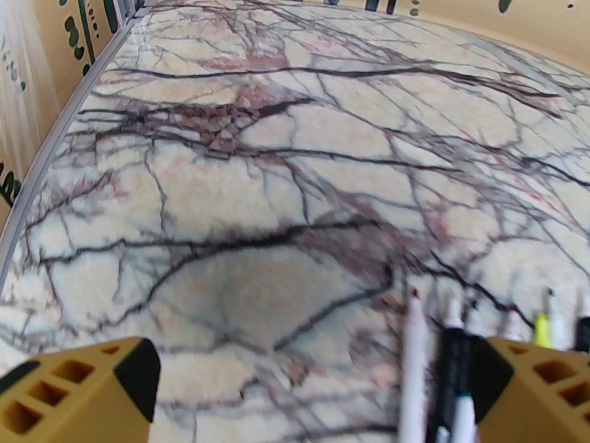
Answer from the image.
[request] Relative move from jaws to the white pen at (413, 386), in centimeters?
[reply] Right: 6.4 centimetres / down: 10.5 centimetres / forward: 4.4 centimetres.
